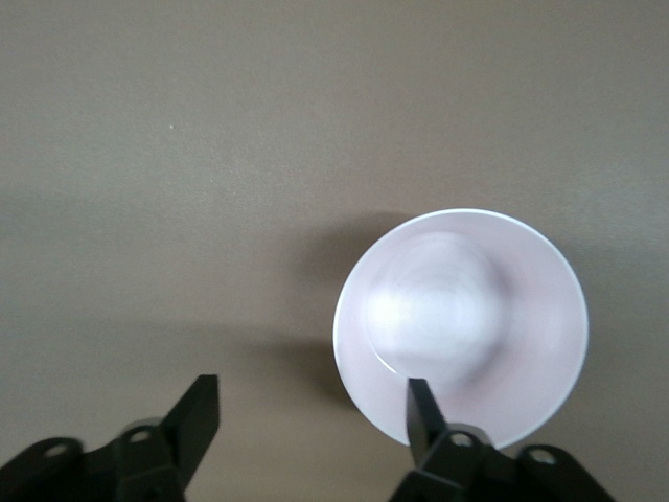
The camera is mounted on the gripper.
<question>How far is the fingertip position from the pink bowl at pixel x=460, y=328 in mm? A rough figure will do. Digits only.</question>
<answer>110</answer>
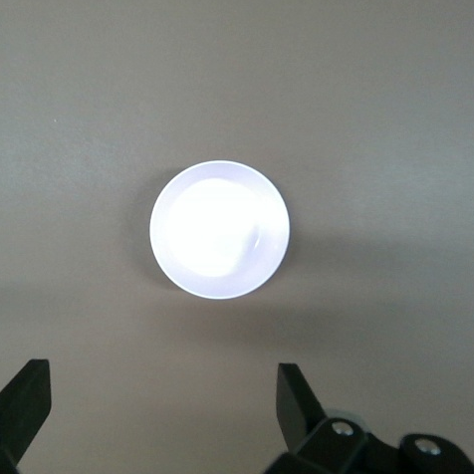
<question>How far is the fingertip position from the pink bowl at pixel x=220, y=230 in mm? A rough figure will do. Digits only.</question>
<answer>228</answer>
